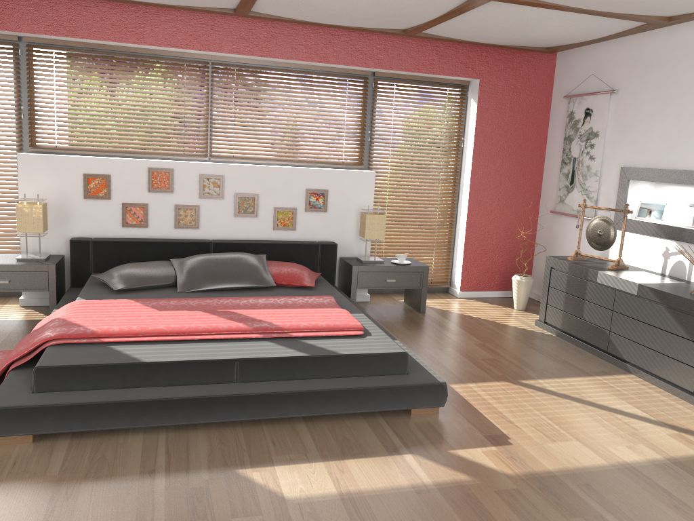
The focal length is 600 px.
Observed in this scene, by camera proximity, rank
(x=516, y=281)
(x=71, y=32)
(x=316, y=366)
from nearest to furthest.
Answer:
(x=316, y=366), (x=71, y=32), (x=516, y=281)

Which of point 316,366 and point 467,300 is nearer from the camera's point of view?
point 316,366

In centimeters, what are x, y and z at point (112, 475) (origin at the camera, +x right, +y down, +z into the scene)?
(-96, 88, 246)

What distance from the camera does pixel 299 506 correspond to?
2321mm

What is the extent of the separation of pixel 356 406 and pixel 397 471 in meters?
0.50

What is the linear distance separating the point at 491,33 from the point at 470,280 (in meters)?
2.37

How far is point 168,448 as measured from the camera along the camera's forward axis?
8.87 feet

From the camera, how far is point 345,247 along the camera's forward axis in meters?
5.47

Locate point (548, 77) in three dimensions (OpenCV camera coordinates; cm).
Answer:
(195, -177, 582)

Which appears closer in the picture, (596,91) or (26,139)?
(26,139)

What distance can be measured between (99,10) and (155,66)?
22.7 inches

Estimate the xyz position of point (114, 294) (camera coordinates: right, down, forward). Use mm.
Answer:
(-1590, 230, 4116)

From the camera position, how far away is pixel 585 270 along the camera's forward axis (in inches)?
179

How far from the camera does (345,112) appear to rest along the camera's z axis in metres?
5.58

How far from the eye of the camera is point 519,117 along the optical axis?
19.1 ft

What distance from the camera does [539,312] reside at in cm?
558

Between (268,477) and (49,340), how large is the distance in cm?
142

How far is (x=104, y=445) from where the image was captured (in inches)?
106

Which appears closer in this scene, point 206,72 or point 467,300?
point 206,72

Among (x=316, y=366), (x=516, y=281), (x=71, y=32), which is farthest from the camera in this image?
(x=516, y=281)

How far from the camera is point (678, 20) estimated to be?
4.07 m

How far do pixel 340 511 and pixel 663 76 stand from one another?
405cm

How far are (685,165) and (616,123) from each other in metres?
0.84
